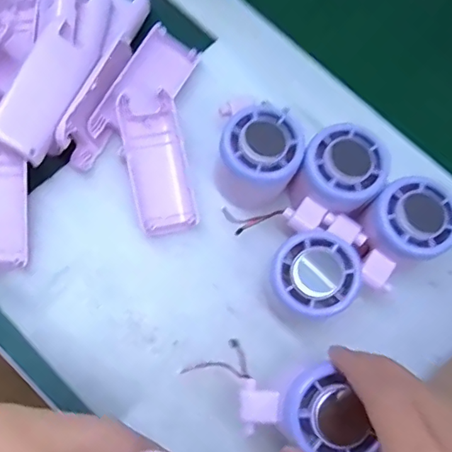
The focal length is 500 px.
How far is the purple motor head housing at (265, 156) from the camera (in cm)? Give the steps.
Endpoints: (260, 103), (260, 207)
True size ≈ 7.4 cm
Size in pixels = 207 - 103 = 104 px
Distance from the camera = focal length · true size / size in pixels = 500 · 7.4 / 104 = 35.6 cm
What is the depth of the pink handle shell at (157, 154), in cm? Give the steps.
Endpoints: (126, 92), (154, 235)
True size ≈ 10.8 cm
Size in pixels = √((154 - 126)² + (235 - 92)²) = 146 px
Distance from the camera = focal length · true size / size in pixels = 500 · 10.8 / 146 = 37.0 cm
